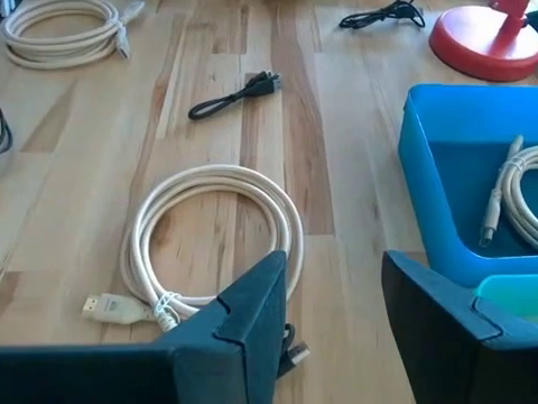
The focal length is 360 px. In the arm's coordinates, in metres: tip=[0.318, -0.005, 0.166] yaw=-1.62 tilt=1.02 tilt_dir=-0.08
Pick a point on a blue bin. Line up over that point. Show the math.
Blue bin: pixel (463, 119)
Going straight down, the gripper lands at: (308, 389)
Offset right in the image ≈ 0.162 m
Offset up in the image ≈ 0.248 m
Image right, in the arm's axes = (cos(yaw), sin(yaw)) = (cos(-1.62), sin(-1.62)) = (-0.049, -0.999)
Image up, in the arm's axes = (-sin(yaw), cos(yaw)) = (0.999, -0.049)
Move = offset right × image right + offset up × image up = 0.162 × (-0.049, -0.999) + 0.248 × (0.999, -0.049) = (0.240, -0.174) m
Target = tip + move = (0.318, -0.005) + (0.240, -0.174) = (0.558, -0.179) m
Length of the move = √(0.240² + (-0.174)²) = 0.296 m
Lined up before the move (within 0.02 m)? 0.296 ≥ 0.02, so no
